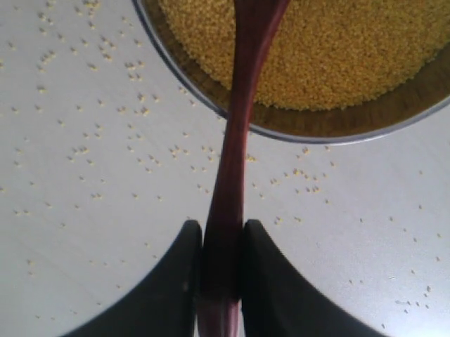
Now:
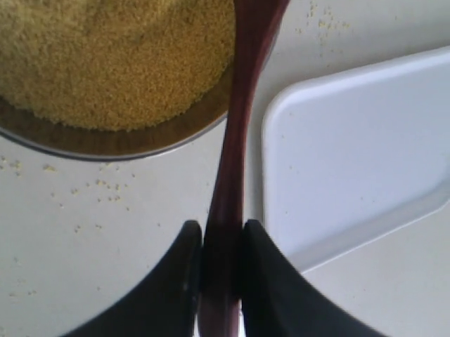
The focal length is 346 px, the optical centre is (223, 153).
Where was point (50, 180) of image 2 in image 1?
[251, 170]
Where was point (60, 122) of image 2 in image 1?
[273, 104]
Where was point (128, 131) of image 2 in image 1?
[343, 109]
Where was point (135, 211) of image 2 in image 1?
[335, 204]
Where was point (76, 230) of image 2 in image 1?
[276, 222]
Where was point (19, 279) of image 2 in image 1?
hidden
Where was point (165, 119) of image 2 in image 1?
[387, 89]
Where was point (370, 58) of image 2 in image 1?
out of view
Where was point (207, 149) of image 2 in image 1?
[422, 129]
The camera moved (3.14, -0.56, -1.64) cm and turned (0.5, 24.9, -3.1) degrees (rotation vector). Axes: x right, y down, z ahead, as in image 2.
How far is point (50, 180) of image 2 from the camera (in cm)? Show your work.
In image 1: (251, 170)
Lens distortion: small
With the camera's turn undone = (251, 170) rotated by (-0.5, -24.9, 3.1) degrees = (94, 172)
Disparity in x = 94 - 50 = 44 px
Pixels from centre = 94 - 223 = -129 px
Depth = (focal length * move right - pixels from centre * move ahead) / disparity = (346 * 3.14 - (-129) * (-1.64)) / 44 = (1086.44 - 211.56) / 44 = 874.88 / 44 = 19.9 cm
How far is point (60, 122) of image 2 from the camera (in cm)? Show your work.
In image 1: (273, 104)
Lens distortion: small
With the camera's turn undone = (273, 104) rotated by (-0.5, -24.9, 3.1) degrees = (122, 104)
Disparity in x = 122 - 60 = 62 px
Pixels from centre = 122 - 223 = -101 px
Depth = (focal length * move right - pixels from centre * move ahead) / disparity = (346 * 3.14 - (-101) * (-1.64)) / 62 = (1086.44 - 165.64) / 62 = 920.8 / 62 = 14.9 cm
